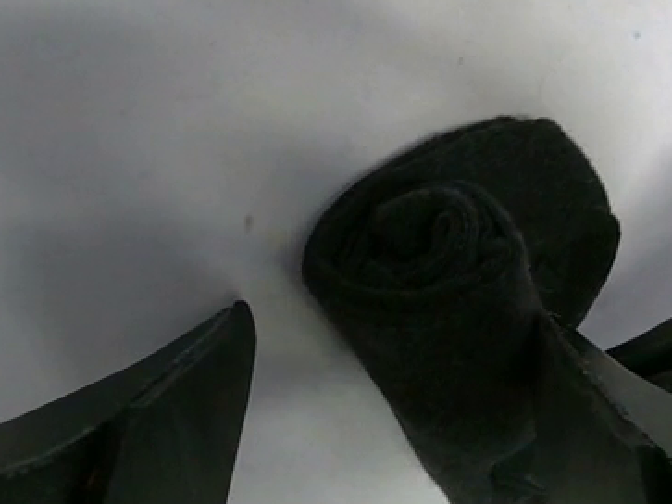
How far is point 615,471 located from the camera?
0.271 ft

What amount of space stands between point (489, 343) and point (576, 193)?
0.047m

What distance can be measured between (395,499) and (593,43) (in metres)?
0.136

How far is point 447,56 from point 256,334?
7.2cm

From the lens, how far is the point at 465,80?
15.4 cm

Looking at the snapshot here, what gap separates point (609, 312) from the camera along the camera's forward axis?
8.62 inches

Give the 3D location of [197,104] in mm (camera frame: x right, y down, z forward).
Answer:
(-24, -26, 130)

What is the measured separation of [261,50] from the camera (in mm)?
131

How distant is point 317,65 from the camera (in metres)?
0.137

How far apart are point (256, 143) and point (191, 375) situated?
4.7 cm

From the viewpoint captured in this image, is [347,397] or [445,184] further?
[347,397]

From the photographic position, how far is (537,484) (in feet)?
0.597

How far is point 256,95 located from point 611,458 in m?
0.087

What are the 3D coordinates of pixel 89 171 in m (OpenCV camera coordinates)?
(-0.041, -0.014, 0.127)

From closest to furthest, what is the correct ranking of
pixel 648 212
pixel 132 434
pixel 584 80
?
1. pixel 132 434
2. pixel 584 80
3. pixel 648 212

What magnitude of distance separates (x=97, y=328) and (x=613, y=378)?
9.4cm

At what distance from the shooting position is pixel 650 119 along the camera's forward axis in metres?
0.187

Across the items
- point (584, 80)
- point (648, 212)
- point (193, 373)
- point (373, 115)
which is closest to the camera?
point (193, 373)

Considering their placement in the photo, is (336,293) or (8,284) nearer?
(8,284)

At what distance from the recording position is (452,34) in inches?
5.80

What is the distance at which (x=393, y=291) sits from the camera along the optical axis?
0.146 meters

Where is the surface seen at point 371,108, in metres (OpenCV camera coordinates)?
(0.007, -0.029, 0.147)
